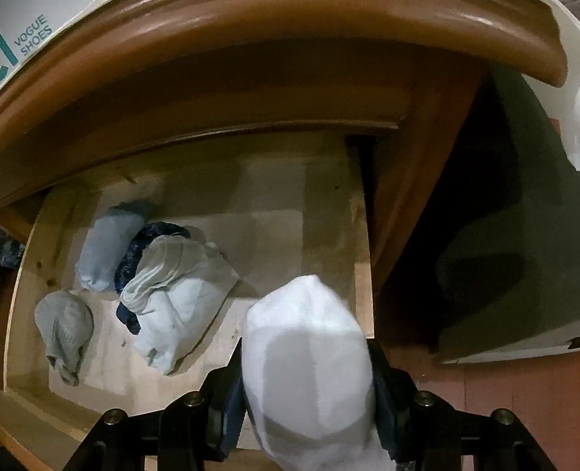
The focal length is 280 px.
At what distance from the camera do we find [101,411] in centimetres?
19.5

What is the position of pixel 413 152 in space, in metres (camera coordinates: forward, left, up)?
(0.130, -0.062, 0.044)

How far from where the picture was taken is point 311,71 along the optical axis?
0.320 ft

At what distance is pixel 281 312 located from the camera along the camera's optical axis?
89mm

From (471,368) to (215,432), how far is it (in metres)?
0.503

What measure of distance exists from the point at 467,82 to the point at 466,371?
48.8 cm

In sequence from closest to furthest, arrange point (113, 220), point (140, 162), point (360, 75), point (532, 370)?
point (360, 75), point (113, 220), point (140, 162), point (532, 370)

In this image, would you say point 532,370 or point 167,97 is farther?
point 532,370

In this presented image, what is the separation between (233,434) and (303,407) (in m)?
0.024

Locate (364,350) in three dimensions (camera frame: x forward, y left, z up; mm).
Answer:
(89, -26, -39)

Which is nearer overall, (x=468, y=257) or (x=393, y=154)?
(x=393, y=154)

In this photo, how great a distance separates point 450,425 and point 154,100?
16.3 cm

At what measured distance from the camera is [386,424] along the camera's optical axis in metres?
0.070

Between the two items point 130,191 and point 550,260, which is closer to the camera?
point 550,260

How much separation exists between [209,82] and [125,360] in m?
0.249

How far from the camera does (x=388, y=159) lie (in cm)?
14.9

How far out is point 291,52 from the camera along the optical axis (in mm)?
89

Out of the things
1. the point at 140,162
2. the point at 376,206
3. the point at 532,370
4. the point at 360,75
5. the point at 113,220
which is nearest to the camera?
the point at 360,75

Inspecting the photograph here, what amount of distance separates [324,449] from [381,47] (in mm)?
143

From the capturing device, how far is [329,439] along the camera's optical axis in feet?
0.242

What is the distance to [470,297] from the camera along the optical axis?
0.249m

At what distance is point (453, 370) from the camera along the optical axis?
0.390 metres

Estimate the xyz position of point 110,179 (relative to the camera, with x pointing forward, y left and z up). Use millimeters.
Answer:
(316, 238, 81)
